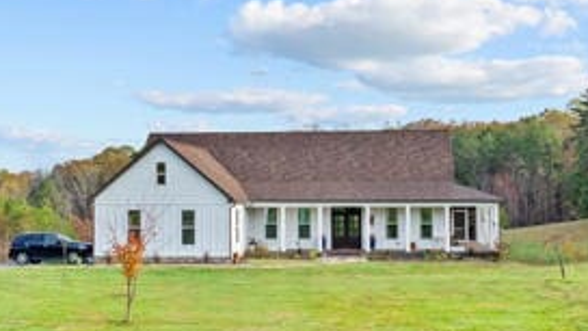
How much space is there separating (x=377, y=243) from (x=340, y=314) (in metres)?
19.1

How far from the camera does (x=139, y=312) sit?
14.2m

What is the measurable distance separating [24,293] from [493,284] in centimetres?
1150

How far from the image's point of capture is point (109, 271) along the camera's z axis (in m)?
24.2

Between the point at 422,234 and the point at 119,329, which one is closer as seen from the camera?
the point at 119,329

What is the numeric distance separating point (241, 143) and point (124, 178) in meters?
8.10

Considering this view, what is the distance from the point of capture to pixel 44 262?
2957 centimetres

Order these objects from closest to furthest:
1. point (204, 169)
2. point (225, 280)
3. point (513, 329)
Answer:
point (513, 329)
point (225, 280)
point (204, 169)

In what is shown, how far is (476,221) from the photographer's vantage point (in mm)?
32967

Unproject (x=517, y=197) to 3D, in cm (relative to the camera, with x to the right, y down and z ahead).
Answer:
(2047, 301, 6969)

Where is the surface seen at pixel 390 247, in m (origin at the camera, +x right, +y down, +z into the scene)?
(4.13, 3.55, 32.68)

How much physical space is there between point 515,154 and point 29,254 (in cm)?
5114

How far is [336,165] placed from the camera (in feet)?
117

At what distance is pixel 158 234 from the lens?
3011 centimetres

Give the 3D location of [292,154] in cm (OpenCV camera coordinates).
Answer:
(-6, -49, 3632)

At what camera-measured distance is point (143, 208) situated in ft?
99.3

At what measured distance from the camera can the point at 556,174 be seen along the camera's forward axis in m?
66.4

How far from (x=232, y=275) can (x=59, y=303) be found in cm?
792

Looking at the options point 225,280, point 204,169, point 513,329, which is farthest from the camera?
point 204,169

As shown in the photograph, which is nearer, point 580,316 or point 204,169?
point 580,316

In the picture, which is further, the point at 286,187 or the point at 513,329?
the point at 286,187

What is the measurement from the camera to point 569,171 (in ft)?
199

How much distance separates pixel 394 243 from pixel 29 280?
55.3ft
